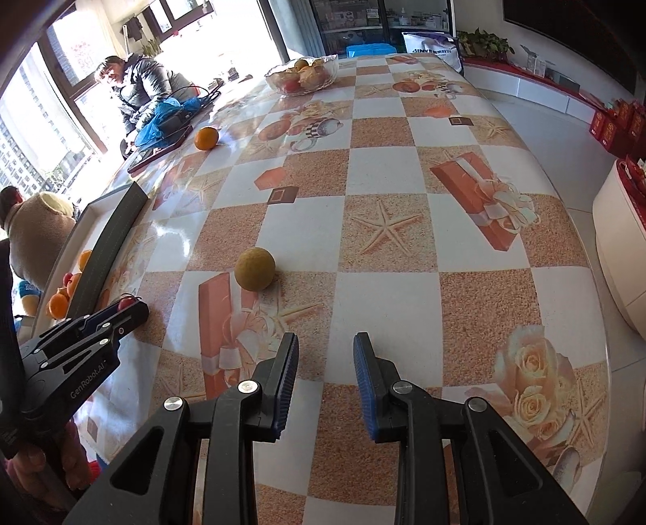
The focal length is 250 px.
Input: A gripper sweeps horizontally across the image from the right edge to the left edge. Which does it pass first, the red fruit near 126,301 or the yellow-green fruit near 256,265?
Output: the yellow-green fruit
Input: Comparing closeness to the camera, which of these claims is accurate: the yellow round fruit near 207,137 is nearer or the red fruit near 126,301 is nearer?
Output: the red fruit is nearer
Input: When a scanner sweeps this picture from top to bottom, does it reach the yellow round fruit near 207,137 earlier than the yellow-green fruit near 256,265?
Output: yes
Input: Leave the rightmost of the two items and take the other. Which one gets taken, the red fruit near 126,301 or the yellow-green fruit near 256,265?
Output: the red fruit
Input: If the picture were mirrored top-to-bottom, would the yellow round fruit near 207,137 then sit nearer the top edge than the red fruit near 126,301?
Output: no
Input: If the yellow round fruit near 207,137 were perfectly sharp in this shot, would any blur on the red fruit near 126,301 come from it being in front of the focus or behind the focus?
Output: in front of the focus
